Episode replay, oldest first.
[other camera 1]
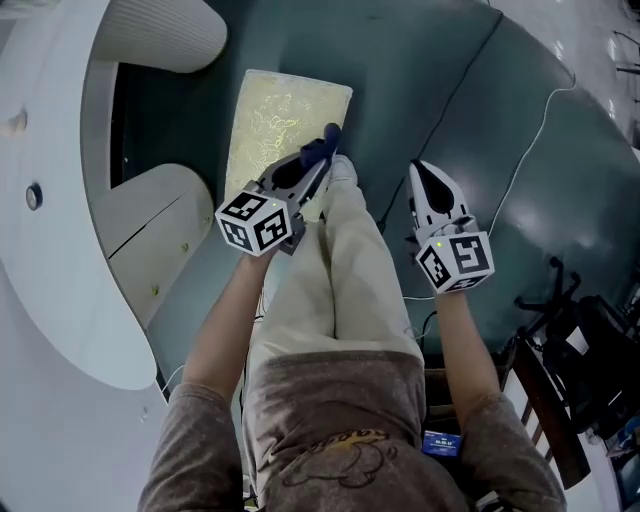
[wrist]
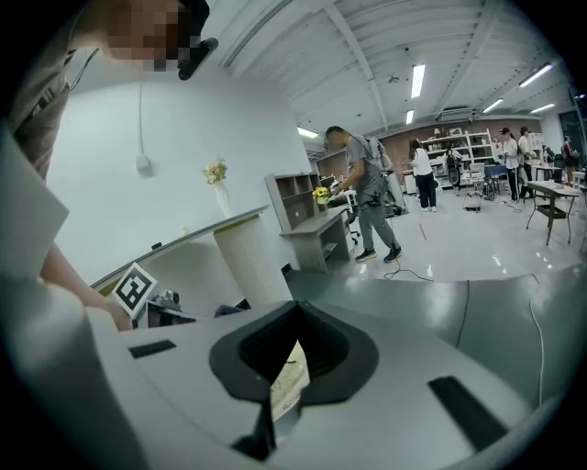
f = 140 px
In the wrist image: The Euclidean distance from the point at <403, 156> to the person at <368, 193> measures 16.1 feet.
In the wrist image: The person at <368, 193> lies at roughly 4.3 feet from the camera.
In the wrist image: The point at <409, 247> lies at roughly 5.2 feet from the camera.
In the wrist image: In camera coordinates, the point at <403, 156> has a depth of 13.2 feet.
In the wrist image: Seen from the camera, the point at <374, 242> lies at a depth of 6.7 feet.
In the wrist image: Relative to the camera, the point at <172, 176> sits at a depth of 2.4 feet.
